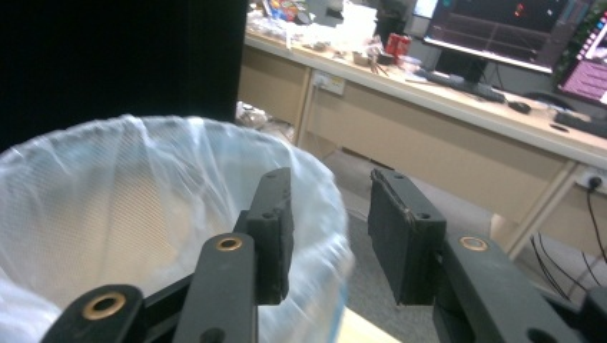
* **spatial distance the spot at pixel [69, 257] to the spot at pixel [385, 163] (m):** 1.412
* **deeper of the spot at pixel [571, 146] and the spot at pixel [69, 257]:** spot at pixel [571, 146]
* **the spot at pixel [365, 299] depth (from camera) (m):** 1.290
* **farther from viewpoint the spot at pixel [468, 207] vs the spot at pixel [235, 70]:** spot at pixel [468, 207]
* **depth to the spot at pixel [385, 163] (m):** 1.535
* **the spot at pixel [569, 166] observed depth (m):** 1.151
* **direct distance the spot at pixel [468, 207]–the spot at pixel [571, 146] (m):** 0.887
